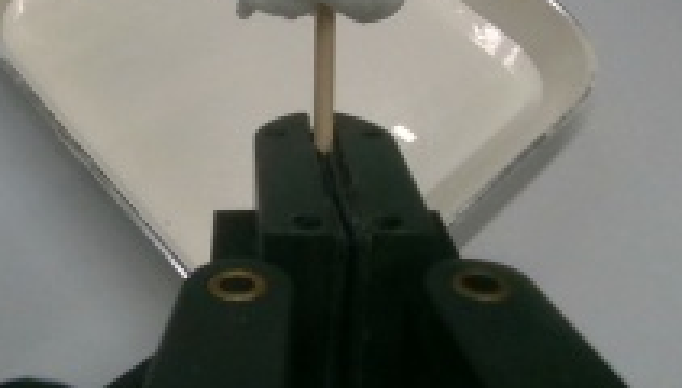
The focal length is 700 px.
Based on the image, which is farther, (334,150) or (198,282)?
(334,150)

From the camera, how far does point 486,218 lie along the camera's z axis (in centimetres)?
20.6

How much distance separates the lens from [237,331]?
0.066 metres

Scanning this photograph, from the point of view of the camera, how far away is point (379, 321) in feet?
0.268

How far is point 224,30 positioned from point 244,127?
0.122ft

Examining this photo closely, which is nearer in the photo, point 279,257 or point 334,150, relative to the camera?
point 279,257

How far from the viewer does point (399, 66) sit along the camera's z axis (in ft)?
0.739

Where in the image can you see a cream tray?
(127, 50)

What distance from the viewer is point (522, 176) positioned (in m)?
0.217

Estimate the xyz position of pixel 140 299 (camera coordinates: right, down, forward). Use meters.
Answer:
(-0.049, 0.026, 0.169)

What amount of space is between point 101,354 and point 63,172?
0.051 metres

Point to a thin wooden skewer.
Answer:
(324, 69)

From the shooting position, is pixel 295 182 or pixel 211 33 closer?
pixel 295 182

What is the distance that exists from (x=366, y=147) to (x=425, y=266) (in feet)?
0.079

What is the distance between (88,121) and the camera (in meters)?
0.188

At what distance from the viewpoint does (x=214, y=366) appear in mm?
61

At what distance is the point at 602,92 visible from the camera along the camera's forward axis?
243 millimetres

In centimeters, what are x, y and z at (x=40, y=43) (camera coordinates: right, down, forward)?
(-9.0, -4.5, 19.7)

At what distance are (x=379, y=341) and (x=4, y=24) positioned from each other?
0.554 feet
